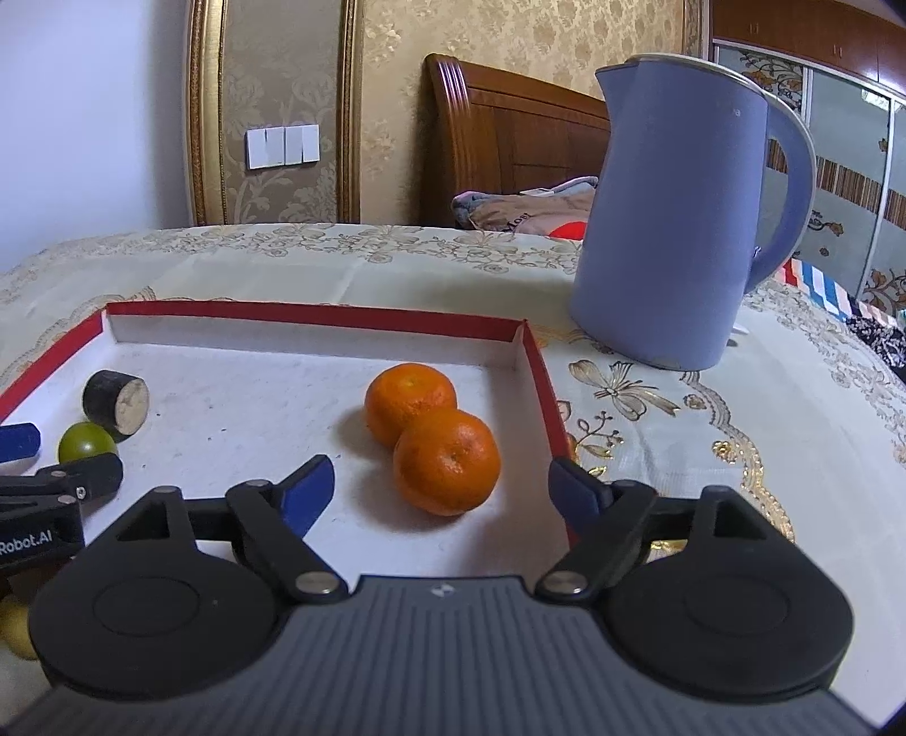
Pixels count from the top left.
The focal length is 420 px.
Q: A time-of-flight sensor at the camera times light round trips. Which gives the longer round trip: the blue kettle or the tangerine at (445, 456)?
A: the blue kettle
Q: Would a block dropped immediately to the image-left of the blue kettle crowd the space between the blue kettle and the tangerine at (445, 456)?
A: yes
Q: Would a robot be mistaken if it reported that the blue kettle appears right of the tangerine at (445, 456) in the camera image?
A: no
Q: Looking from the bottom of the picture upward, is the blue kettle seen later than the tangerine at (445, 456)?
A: yes
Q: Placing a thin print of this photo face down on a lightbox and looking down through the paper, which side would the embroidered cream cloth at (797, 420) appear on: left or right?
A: left
